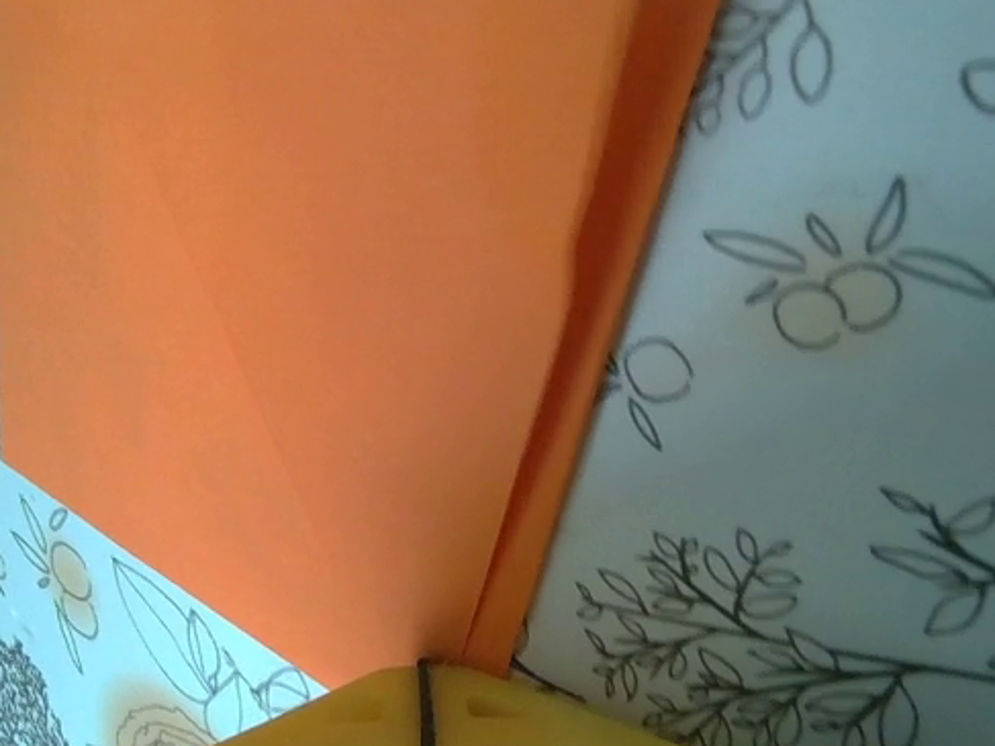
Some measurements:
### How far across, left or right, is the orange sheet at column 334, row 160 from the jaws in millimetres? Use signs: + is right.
-9

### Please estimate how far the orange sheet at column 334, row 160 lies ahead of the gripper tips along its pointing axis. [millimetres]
12

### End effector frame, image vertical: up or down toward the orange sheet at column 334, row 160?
up

